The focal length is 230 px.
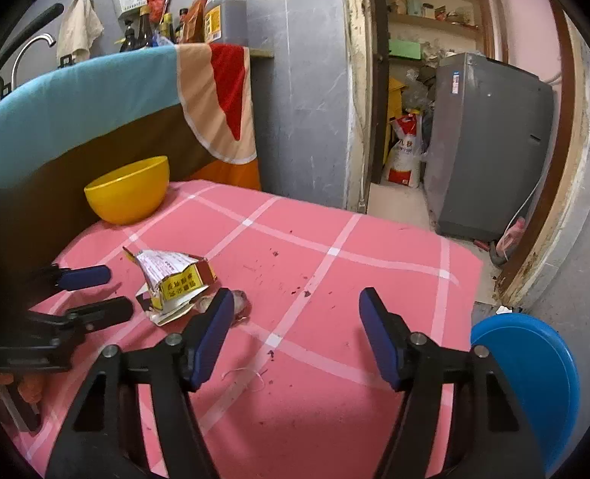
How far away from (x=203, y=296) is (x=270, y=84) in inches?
23.46

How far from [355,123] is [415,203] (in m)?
0.875

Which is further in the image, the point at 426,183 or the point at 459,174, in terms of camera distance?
the point at 426,183

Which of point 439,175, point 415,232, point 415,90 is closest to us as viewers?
point 415,232

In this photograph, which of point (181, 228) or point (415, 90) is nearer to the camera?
point (181, 228)

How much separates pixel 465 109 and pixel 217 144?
0.868m

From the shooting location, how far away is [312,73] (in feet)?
1.580

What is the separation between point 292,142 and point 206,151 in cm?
28.2

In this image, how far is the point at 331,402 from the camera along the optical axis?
0.108 m

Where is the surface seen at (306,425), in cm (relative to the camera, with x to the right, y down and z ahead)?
(0.6, 10.3, 9.8)

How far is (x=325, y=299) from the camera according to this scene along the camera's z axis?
0.576ft

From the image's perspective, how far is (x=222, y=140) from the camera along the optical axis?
44.7cm

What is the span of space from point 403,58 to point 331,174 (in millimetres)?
1232

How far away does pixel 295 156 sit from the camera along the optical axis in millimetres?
653

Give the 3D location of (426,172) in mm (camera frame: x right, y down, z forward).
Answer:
(796, -403, 1207)

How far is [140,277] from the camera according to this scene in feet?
0.631

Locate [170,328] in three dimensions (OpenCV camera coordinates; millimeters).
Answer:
(-97, 70, 153)

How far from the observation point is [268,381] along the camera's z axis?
12.4cm

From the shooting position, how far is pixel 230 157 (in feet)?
1.582

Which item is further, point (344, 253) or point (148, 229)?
point (148, 229)

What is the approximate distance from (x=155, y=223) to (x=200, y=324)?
8.85 inches

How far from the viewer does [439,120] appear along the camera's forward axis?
90.5 centimetres

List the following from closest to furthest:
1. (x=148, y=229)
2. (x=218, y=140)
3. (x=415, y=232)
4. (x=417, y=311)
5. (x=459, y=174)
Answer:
(x=417, y=311)
(x=415, y=232)
(x=148, y=229)
(x=218, y=140)
(x=459, y=174)
